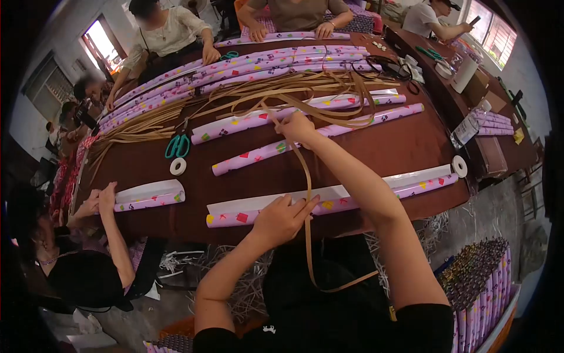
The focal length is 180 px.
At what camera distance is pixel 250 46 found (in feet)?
2.387

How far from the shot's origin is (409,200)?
14.12 inches

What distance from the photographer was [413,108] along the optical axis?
44.9 cm

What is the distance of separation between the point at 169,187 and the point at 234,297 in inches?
35.35

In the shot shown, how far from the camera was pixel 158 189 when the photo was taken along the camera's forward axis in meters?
0.421

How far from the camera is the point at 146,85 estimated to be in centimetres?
67.9

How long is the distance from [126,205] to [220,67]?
0.586 metres

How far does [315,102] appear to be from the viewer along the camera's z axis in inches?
18.67

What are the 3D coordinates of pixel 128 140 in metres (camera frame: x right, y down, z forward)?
(-0.627, -0.152, 0.529)

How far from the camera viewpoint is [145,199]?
410mm

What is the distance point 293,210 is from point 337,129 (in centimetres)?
23.9

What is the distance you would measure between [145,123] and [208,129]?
1.229 ft

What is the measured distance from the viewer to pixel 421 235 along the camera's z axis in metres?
0.952

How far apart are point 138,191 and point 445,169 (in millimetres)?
948

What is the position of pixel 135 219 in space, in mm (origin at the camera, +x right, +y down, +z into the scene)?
(-553, 159, 503)

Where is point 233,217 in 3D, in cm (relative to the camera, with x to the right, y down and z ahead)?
(-10.4, 8.6, 37.2)

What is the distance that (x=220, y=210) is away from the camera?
1.245 ft

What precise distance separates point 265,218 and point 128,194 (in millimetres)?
489
